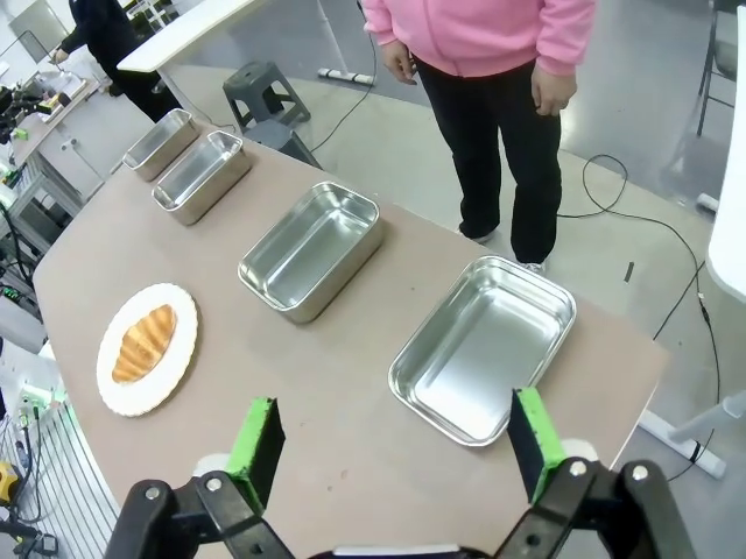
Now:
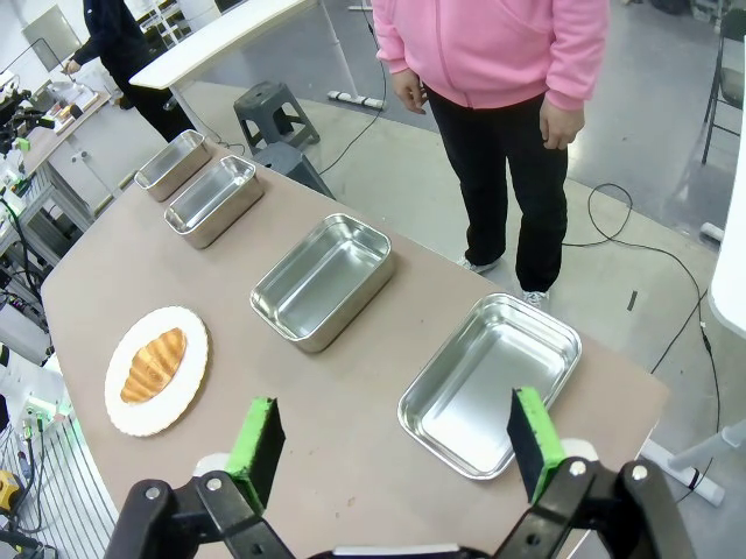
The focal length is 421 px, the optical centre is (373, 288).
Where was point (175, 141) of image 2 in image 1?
[162, 121]
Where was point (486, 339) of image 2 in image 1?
[478, 304]
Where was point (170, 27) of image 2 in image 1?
[158, 12]
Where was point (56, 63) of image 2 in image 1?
[44, 54]
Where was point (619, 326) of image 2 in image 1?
[616, 297]
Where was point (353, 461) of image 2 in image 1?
[345, 432]
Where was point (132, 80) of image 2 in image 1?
[119, 65]
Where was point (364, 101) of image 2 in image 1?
[354, 78]
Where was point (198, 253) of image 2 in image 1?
[186, 229]
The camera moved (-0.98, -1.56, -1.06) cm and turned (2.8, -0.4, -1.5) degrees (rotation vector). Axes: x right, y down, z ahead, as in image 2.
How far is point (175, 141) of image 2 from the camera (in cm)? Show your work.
In image 1: (162, 121)
Lens distortion: too large to triangulate
Estimated depth ≈ 91.8 cm
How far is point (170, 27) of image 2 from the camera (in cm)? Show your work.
In image 1: (158, 12)
Lens distortion: too large to triangulate
Estimated depth ≈ 321.4 cm
